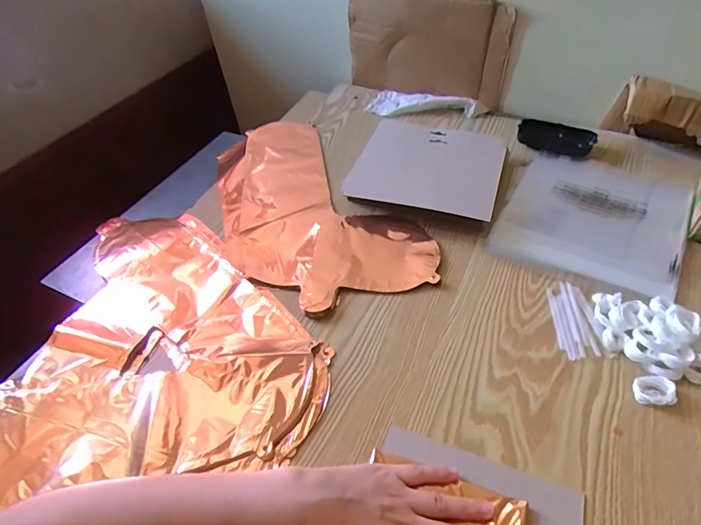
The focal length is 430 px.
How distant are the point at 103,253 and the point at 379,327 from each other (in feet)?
1.26

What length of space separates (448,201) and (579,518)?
37.8 centimetres

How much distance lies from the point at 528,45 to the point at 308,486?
27.39 inches

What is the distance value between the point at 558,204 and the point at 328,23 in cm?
103.1

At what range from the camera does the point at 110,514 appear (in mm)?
283

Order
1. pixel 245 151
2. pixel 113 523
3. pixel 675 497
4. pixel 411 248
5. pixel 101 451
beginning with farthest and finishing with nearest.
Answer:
pixel 245 151 > pixel 411 248 > pixel 101 451 > pixel 675 497 > pixel 113 523

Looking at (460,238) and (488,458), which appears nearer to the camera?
(488,458)

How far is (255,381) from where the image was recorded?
0.43 metres

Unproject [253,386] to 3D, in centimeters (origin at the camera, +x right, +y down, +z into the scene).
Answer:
(-9.5, 12.2, 42.2)

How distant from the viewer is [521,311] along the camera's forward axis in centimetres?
47.4

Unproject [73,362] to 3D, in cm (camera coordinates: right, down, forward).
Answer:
(-29.0, 10.5, 45.1)

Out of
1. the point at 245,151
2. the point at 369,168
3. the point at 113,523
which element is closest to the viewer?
the point at 113,523

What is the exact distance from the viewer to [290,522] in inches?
11.90

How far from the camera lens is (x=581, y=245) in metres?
0.53

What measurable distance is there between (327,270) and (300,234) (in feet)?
0.26

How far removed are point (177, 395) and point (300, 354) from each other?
0.13 m

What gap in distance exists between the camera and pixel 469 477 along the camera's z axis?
362 millimetres

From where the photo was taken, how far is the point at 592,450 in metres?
0.37

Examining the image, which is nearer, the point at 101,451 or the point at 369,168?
the point at 101,451

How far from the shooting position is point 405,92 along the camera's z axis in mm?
836

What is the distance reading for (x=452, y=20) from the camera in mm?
718

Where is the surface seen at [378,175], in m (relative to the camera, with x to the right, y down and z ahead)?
(0.039, -0.122, 0.605)

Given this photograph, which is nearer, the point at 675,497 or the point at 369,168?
the point at 675,497
